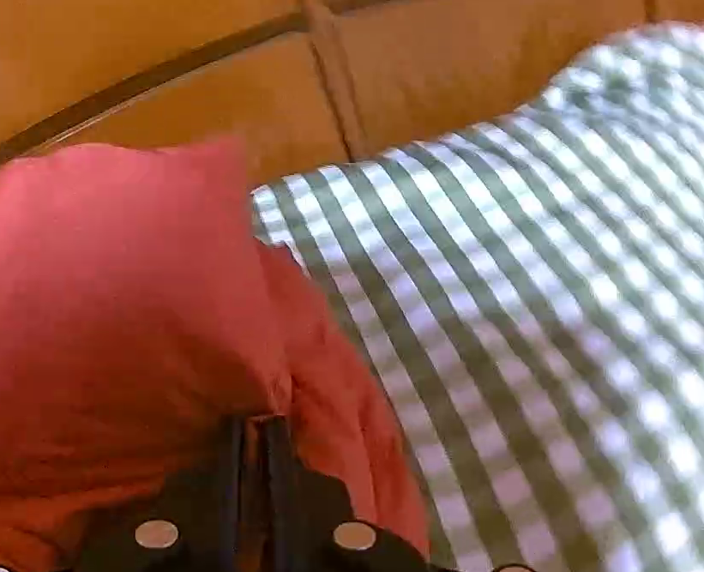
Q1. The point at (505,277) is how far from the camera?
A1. ~315 millimeters.

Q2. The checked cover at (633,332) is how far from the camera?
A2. ~263 millimeters.

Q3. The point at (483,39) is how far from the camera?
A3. ~480 millimeters.

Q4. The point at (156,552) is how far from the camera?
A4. ~66 millimeters.

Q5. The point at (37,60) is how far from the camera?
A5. ~372 millimeters.

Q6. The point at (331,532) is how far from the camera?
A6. ~78 millimeters.

